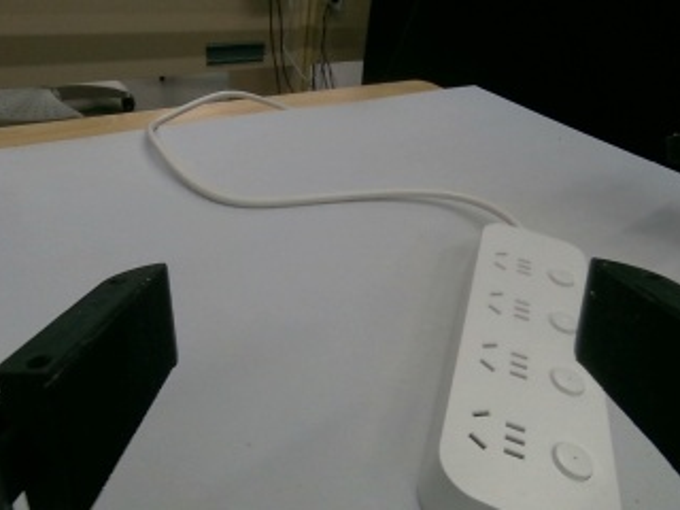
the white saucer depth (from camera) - no white saucer visible
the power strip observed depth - 21.4 centimetres
